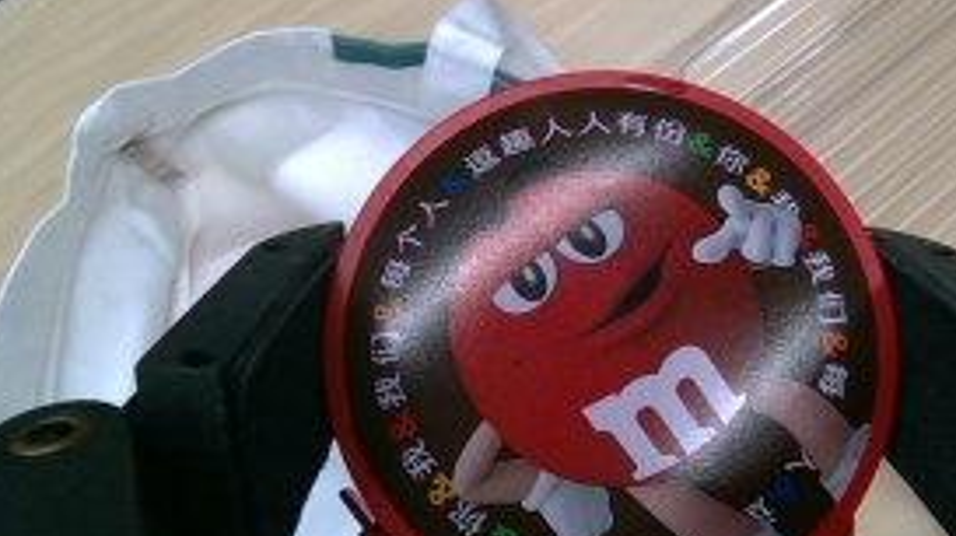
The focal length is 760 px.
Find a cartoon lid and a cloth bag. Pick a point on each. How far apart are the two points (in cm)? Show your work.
Cartoon lid: pixel (607, 352), depth ≈ 8.7 cm
Cloth bag: pixel (236, 148), depth ≈ 28.6 cm
Difference in the image plane ≈ 13.7 cm
Depth difference = 28.6 - 8.7 = 19.9 cm
Straight-line distance = sqrt(difference in the image plane^2 + depth difference^2) = sqrt(13.7^2 + 19.9^2) = 24.2 cm
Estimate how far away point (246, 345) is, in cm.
7.4
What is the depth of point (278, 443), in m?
0.078
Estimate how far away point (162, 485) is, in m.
0.072
